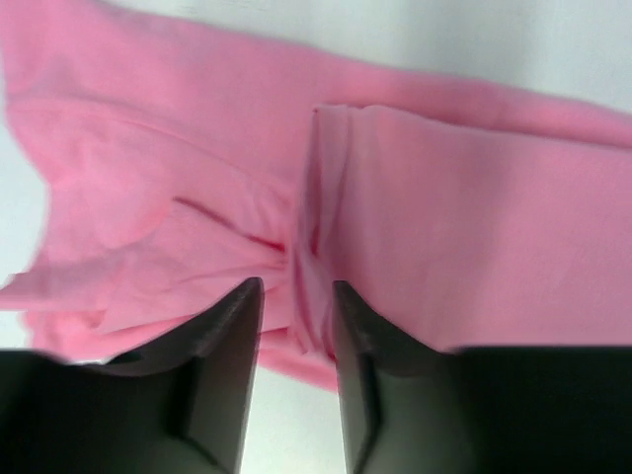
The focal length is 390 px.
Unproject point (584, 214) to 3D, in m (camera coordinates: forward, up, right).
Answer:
(0.180, 0.013, 0.128)

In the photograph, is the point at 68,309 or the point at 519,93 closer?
the point at 519,93

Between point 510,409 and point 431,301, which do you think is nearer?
point 510,409

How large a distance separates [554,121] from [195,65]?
0.620ft

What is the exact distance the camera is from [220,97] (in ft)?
0.711

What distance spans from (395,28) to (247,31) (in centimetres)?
7.8

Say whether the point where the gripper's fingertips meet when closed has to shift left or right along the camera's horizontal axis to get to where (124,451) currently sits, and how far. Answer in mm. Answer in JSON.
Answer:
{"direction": "left", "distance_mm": 19}

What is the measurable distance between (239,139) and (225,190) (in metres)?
0.030

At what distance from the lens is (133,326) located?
0.238 meters

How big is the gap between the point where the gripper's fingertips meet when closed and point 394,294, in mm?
73

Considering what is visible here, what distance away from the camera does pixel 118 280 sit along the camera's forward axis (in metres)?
0.245

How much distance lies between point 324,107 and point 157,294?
0.147 m

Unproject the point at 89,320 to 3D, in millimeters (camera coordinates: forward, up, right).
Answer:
(244, -49, -143)

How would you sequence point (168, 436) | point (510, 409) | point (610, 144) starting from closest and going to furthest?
1. point (510, 409)
2. point (168, 436)
3. point (610, 144)

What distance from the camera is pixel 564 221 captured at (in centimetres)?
18.3

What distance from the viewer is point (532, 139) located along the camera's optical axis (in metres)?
0.180

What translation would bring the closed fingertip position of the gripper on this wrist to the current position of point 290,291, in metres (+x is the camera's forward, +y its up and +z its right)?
(0.060, -0.009, -0.006)

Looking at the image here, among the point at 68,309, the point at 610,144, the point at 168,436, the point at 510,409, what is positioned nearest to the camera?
the point at 510,409

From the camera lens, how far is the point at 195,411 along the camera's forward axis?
0.069m

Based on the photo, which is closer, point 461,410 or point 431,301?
point 461,410

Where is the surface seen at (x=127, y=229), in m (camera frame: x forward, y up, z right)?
(0.244, 0.009, -0.117)

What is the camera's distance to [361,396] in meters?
0.078

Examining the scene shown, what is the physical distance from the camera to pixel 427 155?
0.615 feet

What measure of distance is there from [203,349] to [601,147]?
19.4cm

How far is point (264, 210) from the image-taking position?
0.726 feet

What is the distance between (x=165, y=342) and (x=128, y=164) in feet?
0.613

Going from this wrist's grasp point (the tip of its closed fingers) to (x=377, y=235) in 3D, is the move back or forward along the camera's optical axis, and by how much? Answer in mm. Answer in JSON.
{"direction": "forward", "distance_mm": 47}
